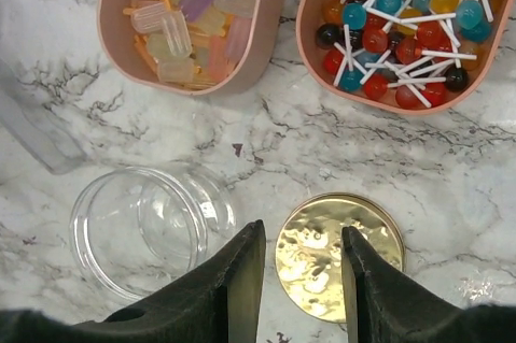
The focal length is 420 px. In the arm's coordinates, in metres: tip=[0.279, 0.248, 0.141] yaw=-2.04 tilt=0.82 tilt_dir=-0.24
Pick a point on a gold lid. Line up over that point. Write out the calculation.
Gold lid: pixel (308, 244)
Spot straight below the gripper: (355, 196)
Error right in the picture ≈ -0.030 m
Error up in the picture ≈ -0.031 m
Picture right, in the arm's axes = (cos(yaw), sin(yaw)) = (cos(-2.04), sin(-2.04)) = (-0.452, -0.892)
Picture up, in the arm's axes = (-sin(yaw), cos(yaw)) = (0.892, -0.452)
Move = error right × picture right + error up × picture up = -0.030 × (-0.452, -0.892) + (-0.031) × (0.892, -0.452) = (-0.014, 0.041) m
Target = tip + move = (0.279, 0.248) + (-0.014, 0.041) = (0.265, 0.289) m
Distance to move = √((-0.014)² + 0.041²) = 0.043 m
Lined up already (within 0.02 m)? 0.043 ≥ 0.02, so no
